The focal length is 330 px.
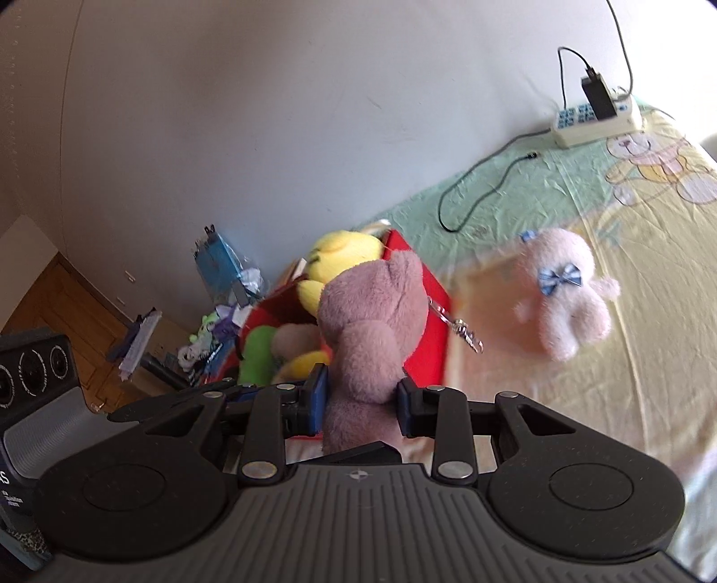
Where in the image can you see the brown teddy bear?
[370, 332]

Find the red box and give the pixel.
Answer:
(432,323)

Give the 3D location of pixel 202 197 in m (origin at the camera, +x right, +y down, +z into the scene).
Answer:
(-0.514, -0.307, 0.980)

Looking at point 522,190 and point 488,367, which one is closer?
point 488,367

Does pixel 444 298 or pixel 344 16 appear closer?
pixel 444 298

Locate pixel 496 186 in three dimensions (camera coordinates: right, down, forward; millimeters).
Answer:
(240, -183, 535)

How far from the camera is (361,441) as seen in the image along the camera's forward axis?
11.3cm

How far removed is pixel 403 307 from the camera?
15.6 centimetres

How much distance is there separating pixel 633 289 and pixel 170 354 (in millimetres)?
1549

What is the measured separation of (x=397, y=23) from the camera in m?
0.475

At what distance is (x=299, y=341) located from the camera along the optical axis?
0.381 meters

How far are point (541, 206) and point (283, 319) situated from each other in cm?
45.2

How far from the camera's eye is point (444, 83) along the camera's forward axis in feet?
1.790

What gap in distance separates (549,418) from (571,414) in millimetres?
208

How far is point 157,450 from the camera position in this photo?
0.175ft

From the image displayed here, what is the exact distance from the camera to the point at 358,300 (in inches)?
6.12

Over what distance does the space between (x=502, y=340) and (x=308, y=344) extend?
0.216m

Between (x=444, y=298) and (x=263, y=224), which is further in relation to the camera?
(x=263, y=224)

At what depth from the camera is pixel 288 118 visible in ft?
2.296
